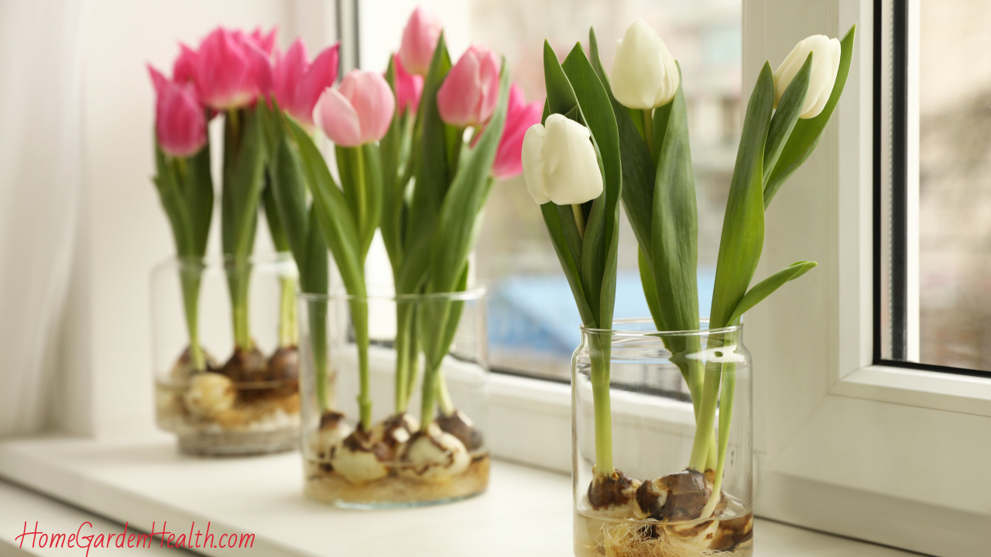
In the real world, how long is the tulip leaf located at (611, 182)? No need to be exact. -> 17 centimetres
In the real world, how long is the glass vase rim located at (393, 297)? No need to be exact. -> 14 centimetres
Camera distance of the green stem located at (724, 433)? No need to be exact. -> 82 centimetres
In the real world, how wide is the glass vase located at (661, 442)? No need to be exact. -> 11 centimetres
will need to grip the glass jar located at (392, 398), how wide is it
No need to be exact. -> 14 centimetres
